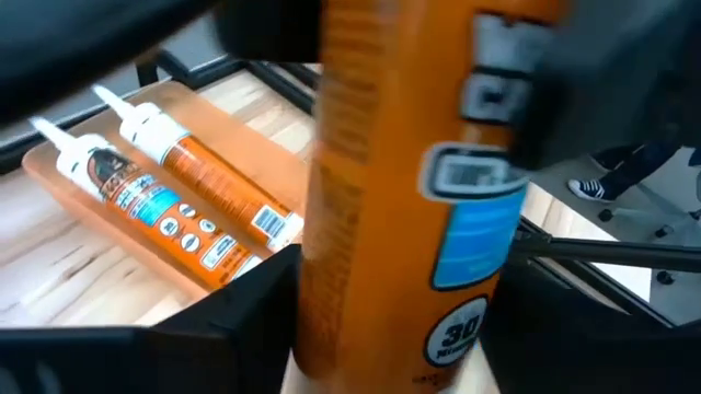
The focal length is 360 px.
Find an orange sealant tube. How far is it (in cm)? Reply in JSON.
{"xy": [417, 187], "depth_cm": 5.8}
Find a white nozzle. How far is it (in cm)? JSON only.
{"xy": [125, 109], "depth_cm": 38.1}
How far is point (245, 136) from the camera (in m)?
0.43
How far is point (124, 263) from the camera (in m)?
0.37
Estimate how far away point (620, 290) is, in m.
0.53
